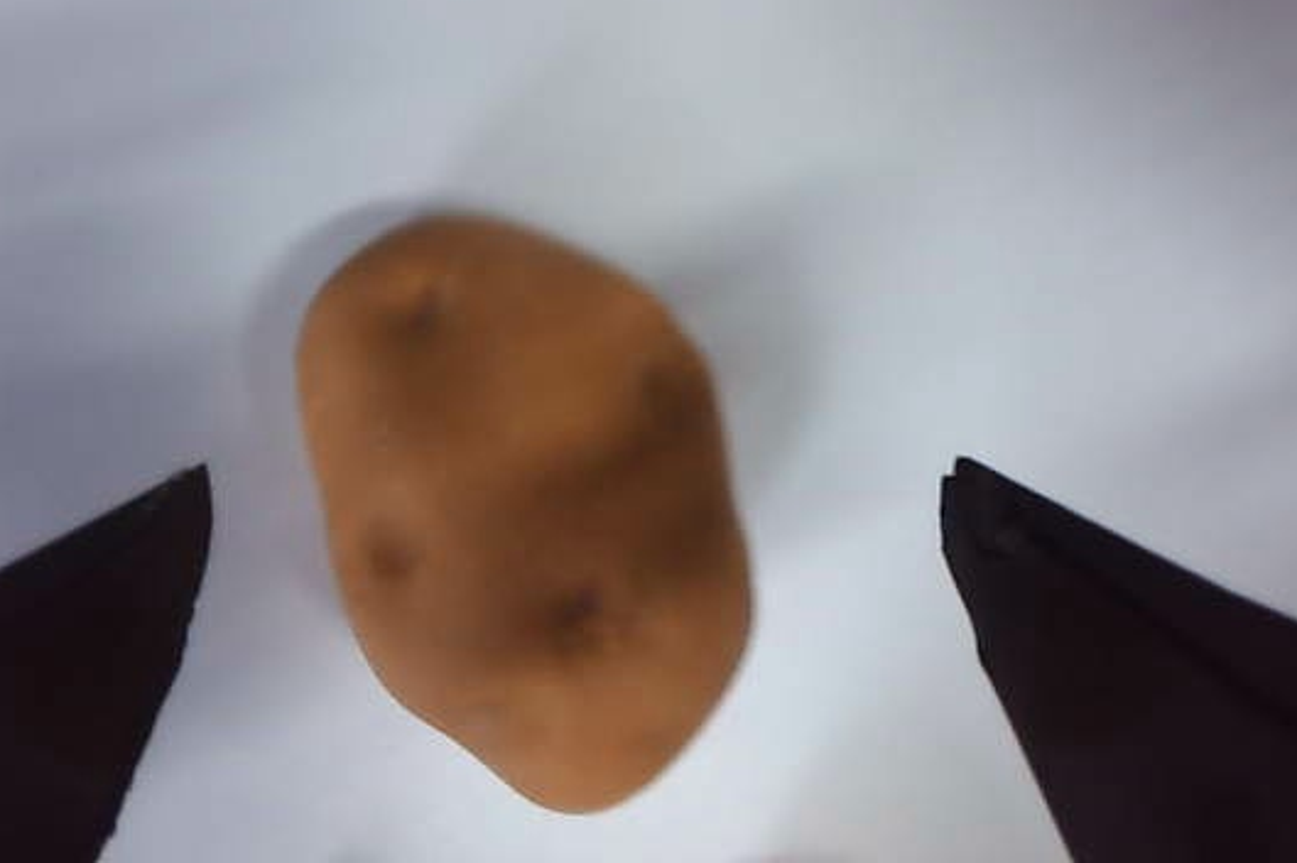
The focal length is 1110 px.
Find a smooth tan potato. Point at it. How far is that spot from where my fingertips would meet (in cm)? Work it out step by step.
Where the fingertips would meet: at (581, 501), depth ≈ 13.3 cm
Smooth tan potato: at (516, 508), depth ≈ 15.8 cm
Forward = object depth - fingertip depth = 15.8 - 13.3 = 2.5 cm
Right of the fingertips ≈ -0.9 cm
Down from the fingertips ≈ 0.6 cm
Distance = sqrt(forward^2 + right^2 + down^2) = sqrt(2.5^2 + (-0.9)^2 + 0.6^2) = 2.7 cm
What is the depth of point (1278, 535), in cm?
23.9
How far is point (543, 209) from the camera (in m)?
0.231
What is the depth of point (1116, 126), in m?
0.250
